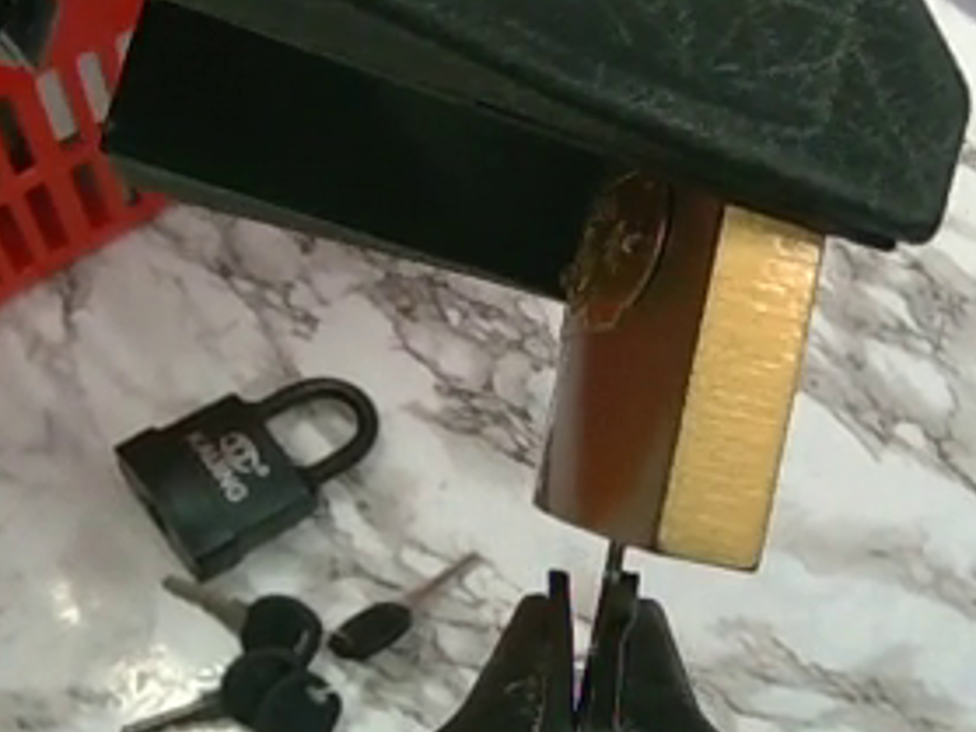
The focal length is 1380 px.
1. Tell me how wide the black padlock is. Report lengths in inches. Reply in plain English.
It's about 2.1 inches across.
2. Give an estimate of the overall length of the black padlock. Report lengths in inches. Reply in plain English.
My estimate is 3.5 inches.
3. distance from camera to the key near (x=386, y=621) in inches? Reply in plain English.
Depth: 18.6 inches.
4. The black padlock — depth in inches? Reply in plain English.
Roughly 18.7 inches from the viewpoint.
